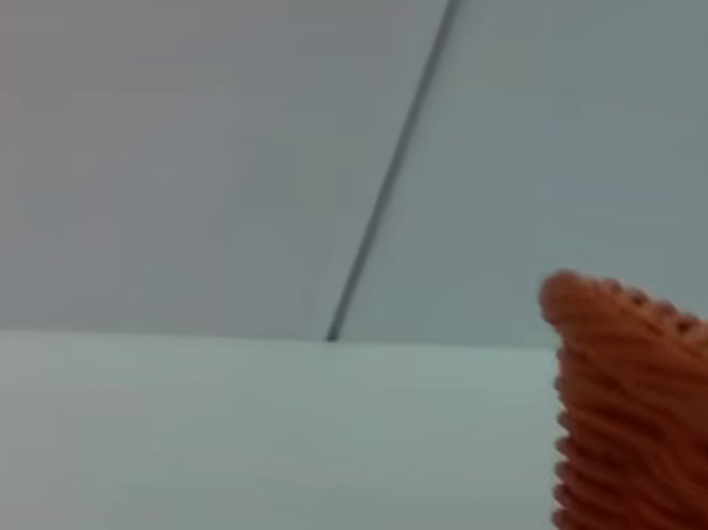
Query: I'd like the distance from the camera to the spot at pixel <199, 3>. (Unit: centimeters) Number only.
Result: 46.8
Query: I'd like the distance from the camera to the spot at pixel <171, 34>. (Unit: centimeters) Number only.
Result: 46.9
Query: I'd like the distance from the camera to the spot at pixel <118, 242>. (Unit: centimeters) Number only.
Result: 49.6
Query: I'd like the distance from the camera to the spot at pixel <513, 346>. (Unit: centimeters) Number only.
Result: 63.8
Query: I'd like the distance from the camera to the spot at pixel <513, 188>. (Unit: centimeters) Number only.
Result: 58.4
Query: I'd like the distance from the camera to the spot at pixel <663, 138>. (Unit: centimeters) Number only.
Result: 61.7
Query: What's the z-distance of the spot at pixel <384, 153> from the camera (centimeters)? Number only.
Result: 53.9
